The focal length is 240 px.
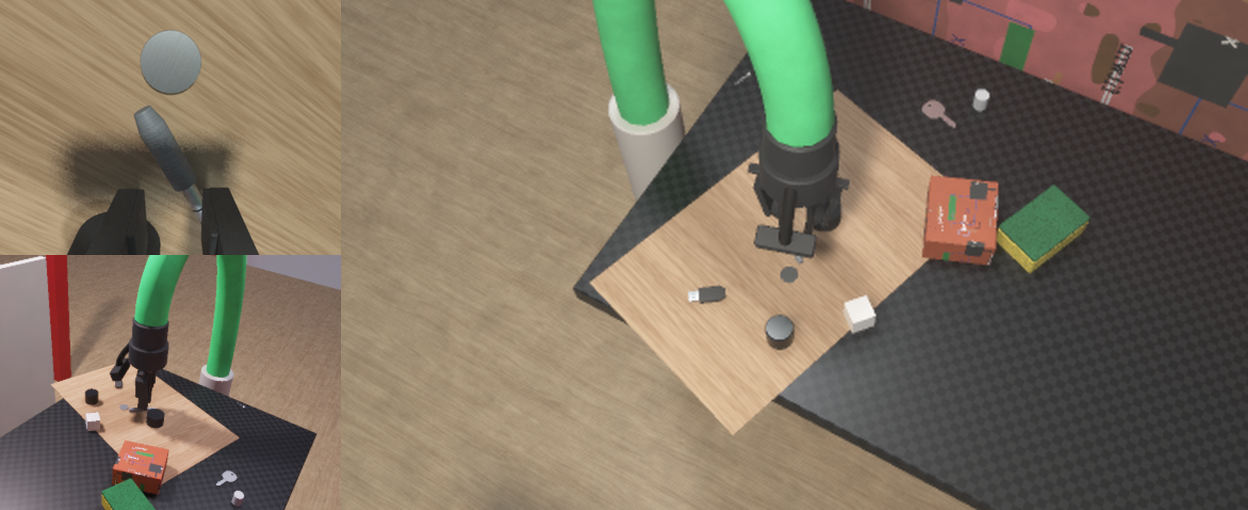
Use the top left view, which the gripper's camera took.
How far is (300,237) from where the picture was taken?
115mm

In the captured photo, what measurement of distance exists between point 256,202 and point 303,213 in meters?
0.024

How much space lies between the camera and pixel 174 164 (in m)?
0.089

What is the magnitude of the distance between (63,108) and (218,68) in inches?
2.32

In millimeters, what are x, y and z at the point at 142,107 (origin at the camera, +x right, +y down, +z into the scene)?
(-10, -7, 92)

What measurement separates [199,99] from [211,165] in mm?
29

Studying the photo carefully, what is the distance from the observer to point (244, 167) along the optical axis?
0.101 metres

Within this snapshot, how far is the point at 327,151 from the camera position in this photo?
3.89 inches

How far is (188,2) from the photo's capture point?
8.0cm

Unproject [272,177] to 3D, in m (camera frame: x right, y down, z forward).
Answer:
(0.044, 0.022, 0.103)

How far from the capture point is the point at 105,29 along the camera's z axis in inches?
3.28

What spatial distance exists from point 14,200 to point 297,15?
0.132m

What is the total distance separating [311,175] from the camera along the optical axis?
103 mm

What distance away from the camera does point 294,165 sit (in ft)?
0.332

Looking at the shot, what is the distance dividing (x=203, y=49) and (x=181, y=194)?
0.199 feet

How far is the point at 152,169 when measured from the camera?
3.99 inches

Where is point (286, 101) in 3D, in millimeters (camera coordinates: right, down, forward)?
(44, -10, 92)
